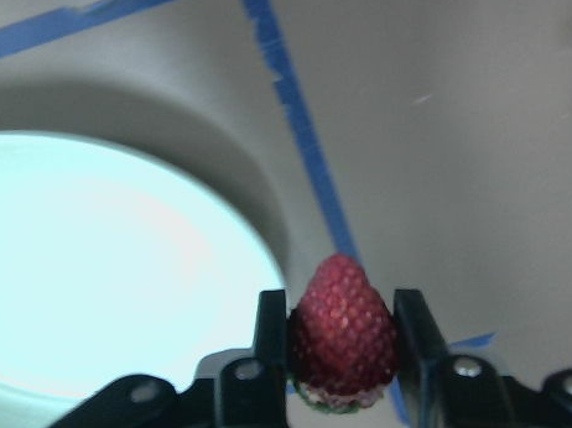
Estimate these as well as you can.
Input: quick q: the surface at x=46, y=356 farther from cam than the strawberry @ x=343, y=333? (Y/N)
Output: Y
